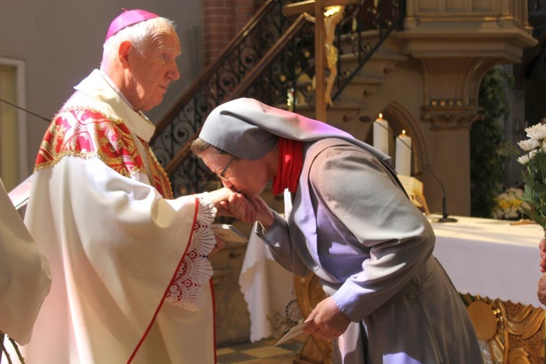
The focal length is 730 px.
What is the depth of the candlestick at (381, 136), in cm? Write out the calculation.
Edge pixels: (380, 113), (380, 151)
True span: about 24.0 cm
Span in the image = 151 - 113 = 38 px
Depth = focal length * true span / span in the image = 730 * 24.0 / 38 = 461.1 cm
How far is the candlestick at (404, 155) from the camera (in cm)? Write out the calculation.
Edge pixels: (404, 129), (402, 175)
True span: about 29.4 cm
Span in the image = sqrt((404 - 402)^2 + (175 - 129)^2) = 46 px
Depth = focal length * true span / span in the image = 730 * 29.4 / 46 = 466.6 cm
